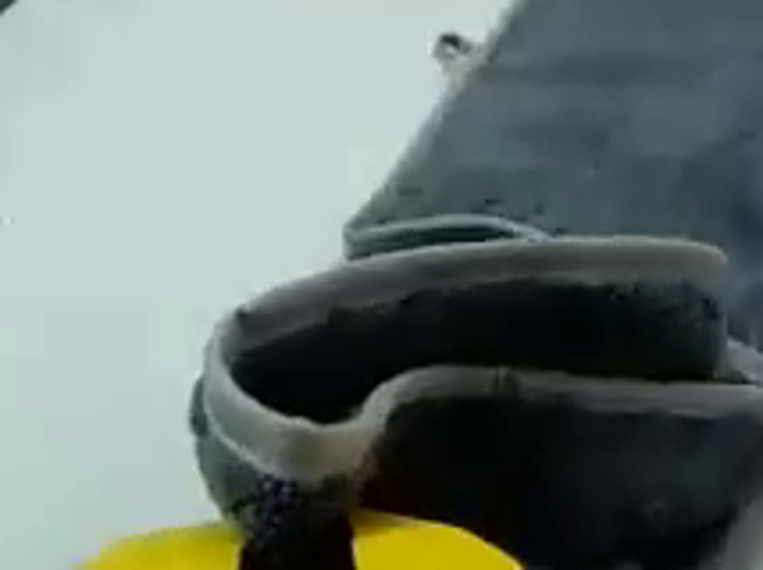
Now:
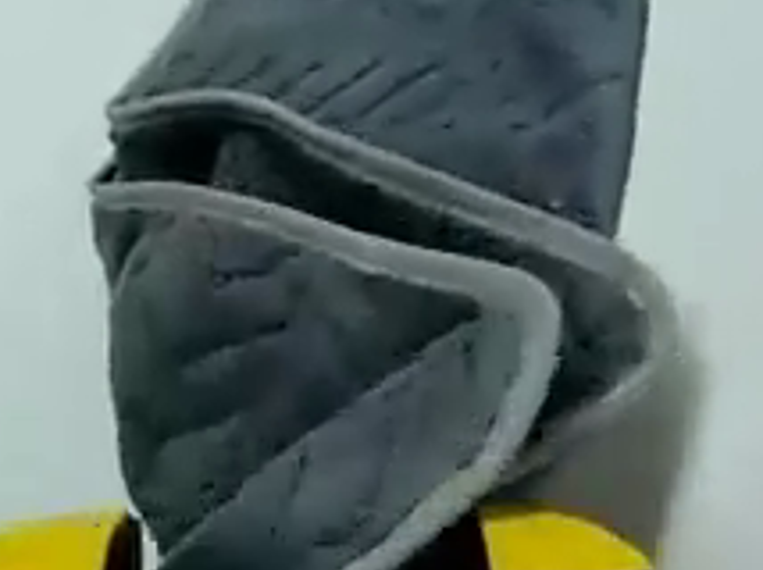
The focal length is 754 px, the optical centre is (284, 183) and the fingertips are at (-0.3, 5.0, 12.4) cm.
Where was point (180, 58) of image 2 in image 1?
[408, 192]
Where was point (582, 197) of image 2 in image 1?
out of view
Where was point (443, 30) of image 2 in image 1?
[653, 187]
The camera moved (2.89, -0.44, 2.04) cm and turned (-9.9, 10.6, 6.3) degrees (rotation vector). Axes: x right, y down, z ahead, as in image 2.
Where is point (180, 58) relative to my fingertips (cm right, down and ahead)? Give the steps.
Match in image 1: (408, 192)
Lens distortion: small
Corrected for the turn = (408, 192) rotated by (9.9, -10.6, -6.3) degrees = (261, 55)
Disparity in x = 261 - 180 = 81 px
Pixels from centre = 261 - 284 = -23 px
Depth = (focal length * move right - pixels from centre * move ahead) / disparity = (754 * 2.89 - (-23) * 2.04) / 81 = (2179.06 - (-46.92)) / 81 = 2225.98 / 81 = 27.5 cm
Right of the camera = (x - centre x) * depth / focal length = (180 - 284) * 27.5 / 754 = -3.8 cm
Down from the camera = (y - centre y) * depth / focal length = (58 - 183) * 27.5 / 754 = -4.6 cm
From the fingertips = (right, down, depth) - fingertips = (-3.8, -4.6, 27.5) - (-0.3, 5.0, 12.4) = (-3.5, -9.6, 15.1) cm
Would the fingertips close on that exact spot? no
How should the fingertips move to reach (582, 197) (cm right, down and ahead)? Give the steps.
Match in image 1: out of view, so can't triangulate
Estimated depth: about 18.4 cm
Right of the camera: about 7.7 cm
Down from the camera: about 0.4 cm
From the fingertips = (right, down, depth) - fingertips = (7.7, 0.4, 18.4) - (-0.3, 5.0, 12.4) = (8.0, -4.6, 6.0) cm
Would the fingertips close on that exact spot? no
